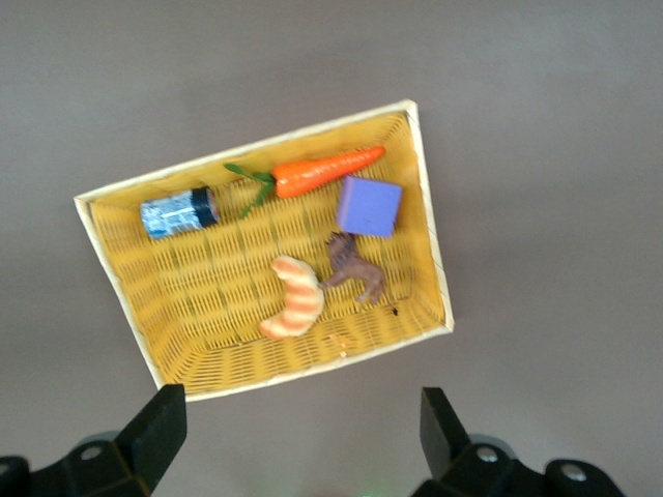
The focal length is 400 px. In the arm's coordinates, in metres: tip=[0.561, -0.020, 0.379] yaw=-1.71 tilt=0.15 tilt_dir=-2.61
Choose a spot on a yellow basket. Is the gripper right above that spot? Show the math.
Yellow basket: pixel (197, 290)
Going straight down, the gripper lands at: (296, 231)
Error right in the picture ≈ -0.131 m
Error up in the picture ≈ -0.074 m
Picture right, in the arm's axes = (cos(yaw), sin(yaw)) = (cos(-1.71), sin(-1.71)) = (-0.139, -0.990)
Picture up, in the arm's axes = (-sin(yaw), cos(yaw)) = (0.990, -0.139)
Move = error right · picture right + error up · picture up = -0.131 · (-0.139, -0.990) + (-0.074) · (0.990, -0.139) = (-0.055, 0.140) m
New position = tip + move = (0.561, -0.020) + (-0.055, 0.140) = (0.506, 0.120) m
Distance to move = √((-0.055)² + 0.140²) = 0.150 m
Lined up (within 0.02 m)? 0.150 ≥ 0.02, so no
